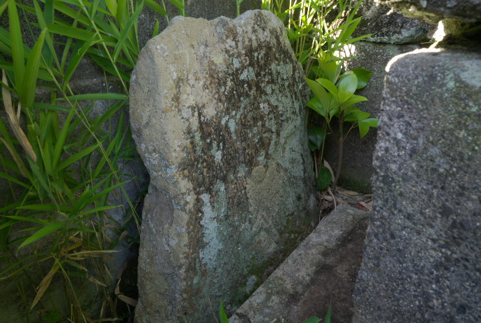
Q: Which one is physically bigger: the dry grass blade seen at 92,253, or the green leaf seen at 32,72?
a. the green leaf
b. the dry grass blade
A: a. the green leaf
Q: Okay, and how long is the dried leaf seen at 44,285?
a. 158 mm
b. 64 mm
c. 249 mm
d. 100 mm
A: d. 100 mm
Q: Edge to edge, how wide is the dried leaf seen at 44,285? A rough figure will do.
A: 17 mm
